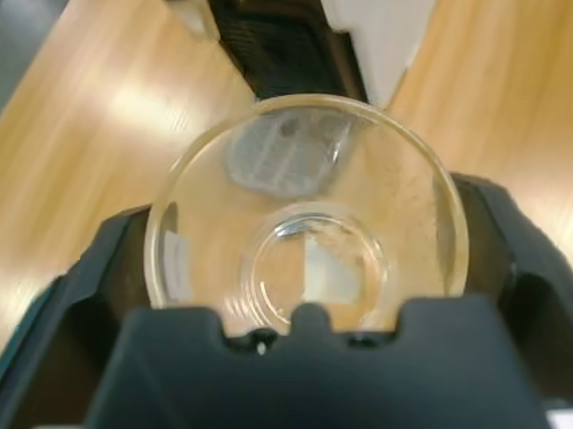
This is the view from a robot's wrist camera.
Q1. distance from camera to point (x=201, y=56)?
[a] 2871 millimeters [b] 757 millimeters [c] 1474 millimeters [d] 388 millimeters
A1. d

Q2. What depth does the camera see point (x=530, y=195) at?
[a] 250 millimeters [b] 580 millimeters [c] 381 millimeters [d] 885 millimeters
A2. a

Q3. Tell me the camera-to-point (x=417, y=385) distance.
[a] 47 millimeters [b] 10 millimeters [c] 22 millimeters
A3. a

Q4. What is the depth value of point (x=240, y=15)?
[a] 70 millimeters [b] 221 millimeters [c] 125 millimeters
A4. b

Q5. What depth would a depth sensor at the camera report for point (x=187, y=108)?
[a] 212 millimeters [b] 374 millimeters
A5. b

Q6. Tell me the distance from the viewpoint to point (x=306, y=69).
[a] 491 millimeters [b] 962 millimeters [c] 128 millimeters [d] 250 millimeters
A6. d

